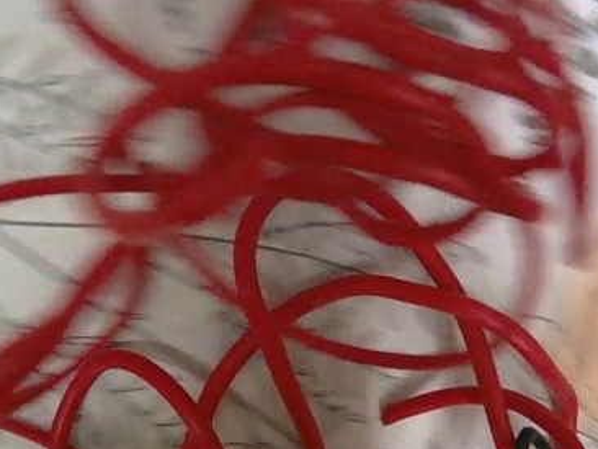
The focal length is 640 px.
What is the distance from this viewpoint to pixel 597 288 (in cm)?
9.5

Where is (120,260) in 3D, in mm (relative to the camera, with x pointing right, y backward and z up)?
(-24, -87, -5)

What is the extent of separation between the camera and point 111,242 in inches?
3.40

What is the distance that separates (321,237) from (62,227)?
3.5 cm

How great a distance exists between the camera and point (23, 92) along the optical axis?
8.2 centimetres

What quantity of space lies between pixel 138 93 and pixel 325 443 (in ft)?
0.186

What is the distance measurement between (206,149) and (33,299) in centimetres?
3.1

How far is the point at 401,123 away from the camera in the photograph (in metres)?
0.087

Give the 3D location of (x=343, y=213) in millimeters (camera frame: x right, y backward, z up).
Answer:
(6, -89, 1)

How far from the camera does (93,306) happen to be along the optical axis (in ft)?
0.287

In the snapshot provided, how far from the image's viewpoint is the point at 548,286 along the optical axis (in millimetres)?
94

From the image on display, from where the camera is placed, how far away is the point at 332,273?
90mm

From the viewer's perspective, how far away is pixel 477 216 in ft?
0.298

